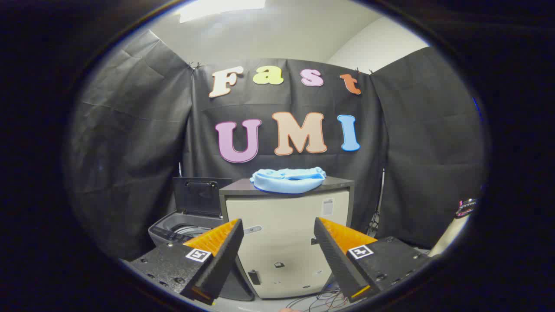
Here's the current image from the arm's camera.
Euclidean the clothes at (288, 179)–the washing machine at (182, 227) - 68.0 cm
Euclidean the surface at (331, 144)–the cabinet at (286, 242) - 73.1 cm
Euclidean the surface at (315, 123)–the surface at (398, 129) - 68.8 cm
